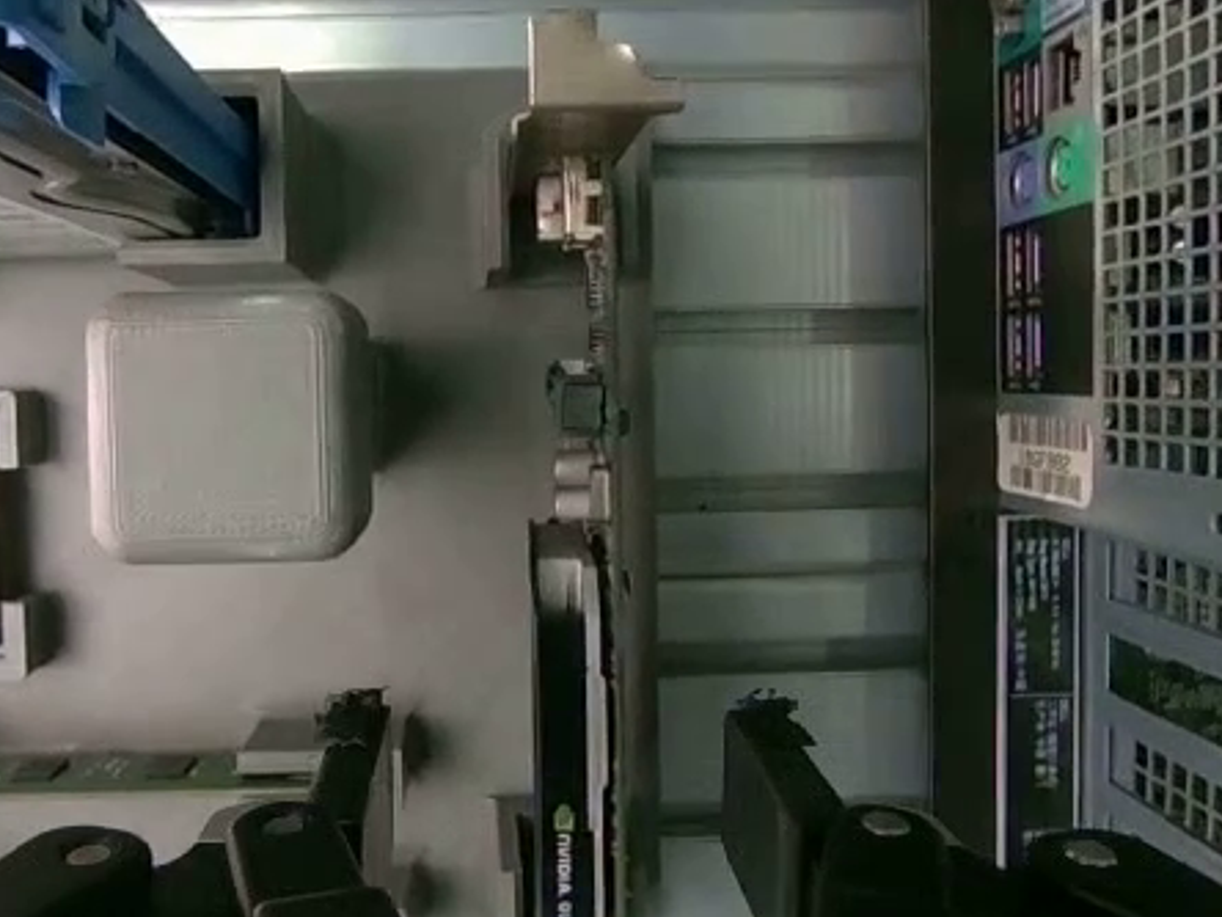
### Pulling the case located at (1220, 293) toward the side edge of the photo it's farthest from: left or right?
Left

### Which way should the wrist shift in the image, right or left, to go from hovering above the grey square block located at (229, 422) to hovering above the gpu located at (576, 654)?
Right

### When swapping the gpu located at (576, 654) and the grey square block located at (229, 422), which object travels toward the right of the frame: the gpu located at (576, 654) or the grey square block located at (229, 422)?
The grey square block

